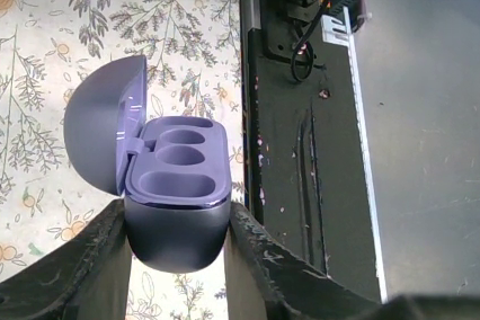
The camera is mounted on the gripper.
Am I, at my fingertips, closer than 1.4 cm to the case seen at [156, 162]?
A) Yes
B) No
B

